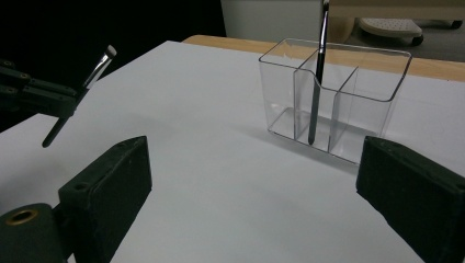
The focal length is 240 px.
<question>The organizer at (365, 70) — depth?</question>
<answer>about 24.1 centimeters</answer>
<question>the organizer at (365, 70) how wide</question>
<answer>about 12.6 centimeters</answer>
